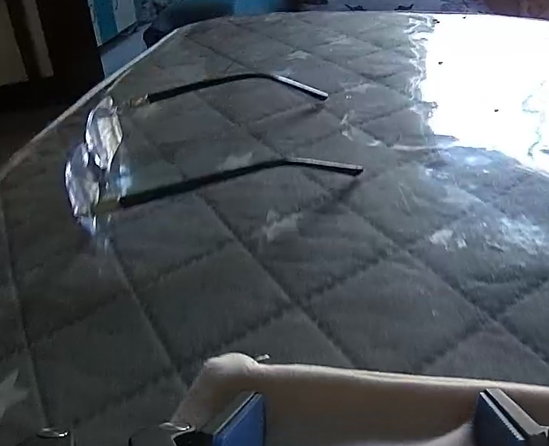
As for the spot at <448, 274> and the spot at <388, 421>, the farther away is the spot at <448, 274>.
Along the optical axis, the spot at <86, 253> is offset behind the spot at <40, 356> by 2 in.
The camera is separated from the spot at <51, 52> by 94 in.
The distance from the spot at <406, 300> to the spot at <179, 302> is 4 in.
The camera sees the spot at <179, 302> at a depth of 9 in.
